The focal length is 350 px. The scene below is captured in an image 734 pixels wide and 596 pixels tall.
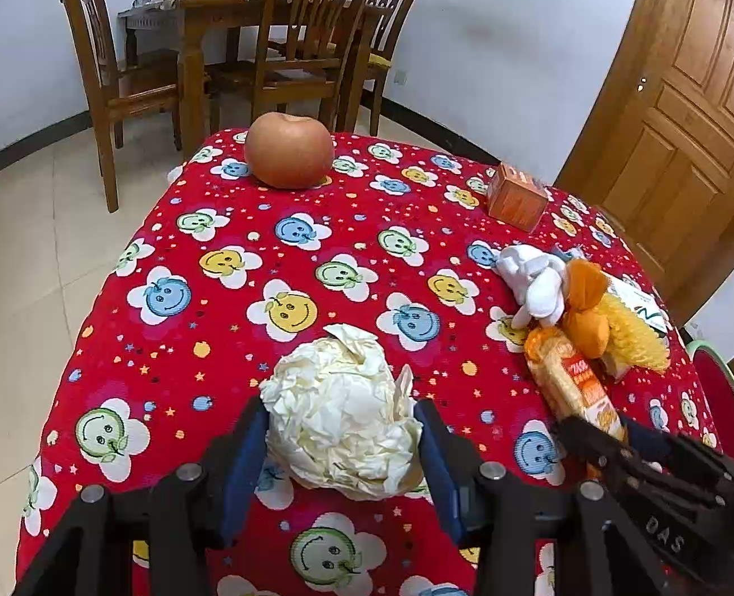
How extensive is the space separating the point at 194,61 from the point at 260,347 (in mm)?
1039

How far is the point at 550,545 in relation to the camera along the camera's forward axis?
0.124 m

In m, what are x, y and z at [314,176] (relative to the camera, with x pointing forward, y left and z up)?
(0.270, 0.042, 0.100)

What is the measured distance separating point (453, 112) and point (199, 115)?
1.382 m

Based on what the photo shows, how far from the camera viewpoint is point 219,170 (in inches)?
10.86

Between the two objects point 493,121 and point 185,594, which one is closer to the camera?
point 185,594

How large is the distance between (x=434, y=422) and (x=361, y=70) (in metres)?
1.487

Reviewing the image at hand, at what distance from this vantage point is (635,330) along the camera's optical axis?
0.175 m

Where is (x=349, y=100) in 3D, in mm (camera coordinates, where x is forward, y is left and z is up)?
(1306, 63, 843)

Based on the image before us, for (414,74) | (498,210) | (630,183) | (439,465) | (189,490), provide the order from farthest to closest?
(414,74) → (630,183) → (498,210) → (439,465) → (189,490)

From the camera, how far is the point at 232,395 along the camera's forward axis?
149mm

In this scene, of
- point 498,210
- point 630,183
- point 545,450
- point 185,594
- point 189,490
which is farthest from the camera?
point 630,183

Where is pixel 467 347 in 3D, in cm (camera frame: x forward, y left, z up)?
(20.0, -6.0, -2.9)

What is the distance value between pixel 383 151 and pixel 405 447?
1.084 ft

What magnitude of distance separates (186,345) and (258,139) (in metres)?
0.169

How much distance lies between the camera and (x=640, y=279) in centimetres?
33.6

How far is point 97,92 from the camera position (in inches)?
26.71

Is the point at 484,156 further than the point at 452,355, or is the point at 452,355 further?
the point at 484,156

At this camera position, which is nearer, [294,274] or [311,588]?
[311,588]

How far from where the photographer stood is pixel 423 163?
14.27 inches

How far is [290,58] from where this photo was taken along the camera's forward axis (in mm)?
900

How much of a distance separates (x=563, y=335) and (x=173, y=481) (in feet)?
0.727

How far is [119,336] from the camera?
0.494 feet
